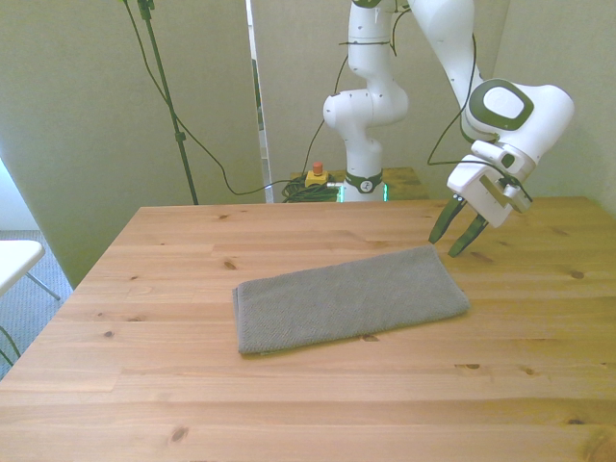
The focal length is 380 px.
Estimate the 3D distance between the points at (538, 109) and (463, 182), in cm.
19.0
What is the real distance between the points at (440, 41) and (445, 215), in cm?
35.8
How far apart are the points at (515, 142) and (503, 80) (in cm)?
11.5
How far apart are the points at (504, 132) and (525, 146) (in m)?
0.04
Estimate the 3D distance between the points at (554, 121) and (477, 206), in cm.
19.0
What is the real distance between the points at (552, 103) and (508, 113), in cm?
7.5
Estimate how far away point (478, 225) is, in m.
0.76
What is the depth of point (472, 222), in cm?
77.5
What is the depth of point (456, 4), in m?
0.71
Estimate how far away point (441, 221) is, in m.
0.72
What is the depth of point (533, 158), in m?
0.68
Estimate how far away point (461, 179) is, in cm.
66.7
